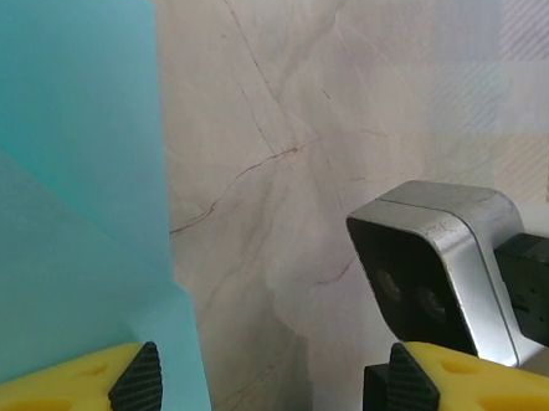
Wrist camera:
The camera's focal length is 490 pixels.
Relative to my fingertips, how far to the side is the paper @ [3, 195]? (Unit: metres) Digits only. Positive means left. +0.042
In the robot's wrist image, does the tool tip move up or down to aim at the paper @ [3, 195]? up
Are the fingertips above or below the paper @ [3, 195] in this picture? below
